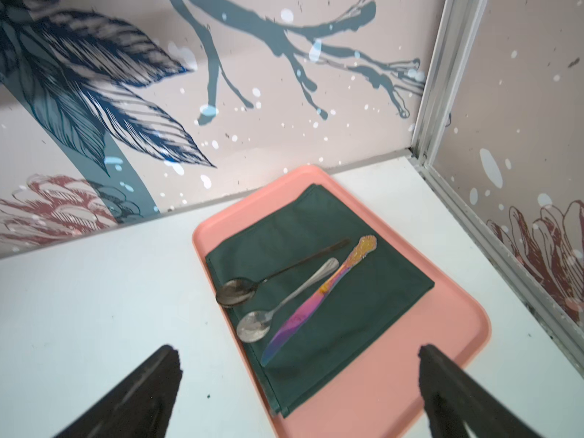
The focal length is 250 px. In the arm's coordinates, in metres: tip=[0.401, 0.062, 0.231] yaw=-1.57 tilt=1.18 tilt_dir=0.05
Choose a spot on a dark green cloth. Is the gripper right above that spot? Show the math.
Dark green cloth: at (360, 307)
Where the gripper would land: (316, 412)
Error right in the image ≈ 0.061 m
Error up in the image ≈ 0.103 m
Image right, in the arm's axes = (cos(yaw), sin(yaw)) = (cos(-1.57), sin(-1.57)) = (0.001, -1.000)
Image up, in the arm's axes = (-sin(yaw), cos(yaw)) = (1.000, 0.001)
Move = error right × image right + error up × image up = 0.061 × (0.001, -1.000) + 0.103 × (1.000, 0.001) = (0.103, -0.061) m
Goal = tip + move = (0.401, 0.062) + (0.103, -0.061) = (0.504, 0.001) m
Length of the move = √(0.103² + (-0.061)²) = 0.120 m
Lined up (within 0.02 m)? 0.120 ≥ 0.02, so no
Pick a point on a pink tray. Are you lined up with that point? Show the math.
Pink tray: at (379, 379)
Where the gripper would land: (316, 412)
Error right in the image ≈ 0.071 m
Error up in the image ≈ 0.028 m
Image right, in the arm's axes = (cos(yaw), sin(yaw)) = (cos(-1.57), sin(-1.57)) = (0.001, -1.000)
Image up, in the arm's axes = (-sin(yaw), cos(yaw)) = (1.000, 0.001)
Move = error right × image right + error up × image up = 0.071 × (0.001, -1.000) + 0.028 × (1.000, 0.001) = (0.028, -0.071) m
Goal = tip + move = (0.401, 0.062) + (0.028, -0.071) = (0.429, -0.009) m
Length of the move = √(0.028² + (-0.071)²) = 0.076 m
Lined up (within 0.02 m)? 0.076 ≥ 0.02, so no
